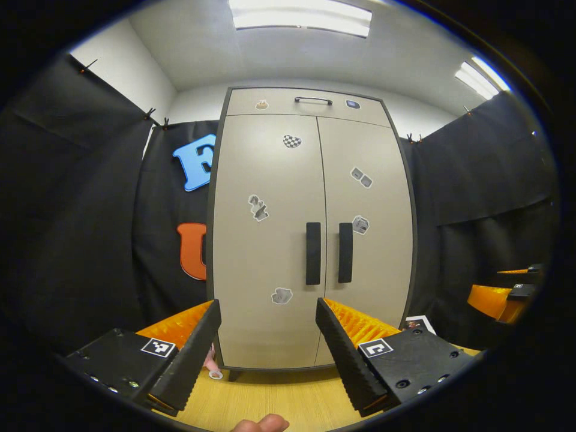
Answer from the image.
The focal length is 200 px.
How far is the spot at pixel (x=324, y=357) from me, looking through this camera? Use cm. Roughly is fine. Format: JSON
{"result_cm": 35}

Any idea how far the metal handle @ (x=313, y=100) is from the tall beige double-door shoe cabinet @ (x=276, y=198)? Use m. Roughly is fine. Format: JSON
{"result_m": 0.36}

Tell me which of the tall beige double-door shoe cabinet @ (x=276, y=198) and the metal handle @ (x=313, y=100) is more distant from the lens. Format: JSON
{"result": "metal handle"}

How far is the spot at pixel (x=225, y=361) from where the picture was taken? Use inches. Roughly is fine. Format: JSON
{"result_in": 13}

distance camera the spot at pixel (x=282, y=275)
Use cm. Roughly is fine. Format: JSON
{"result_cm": 37}

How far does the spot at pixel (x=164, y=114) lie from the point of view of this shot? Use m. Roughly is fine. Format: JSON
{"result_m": 1.29}

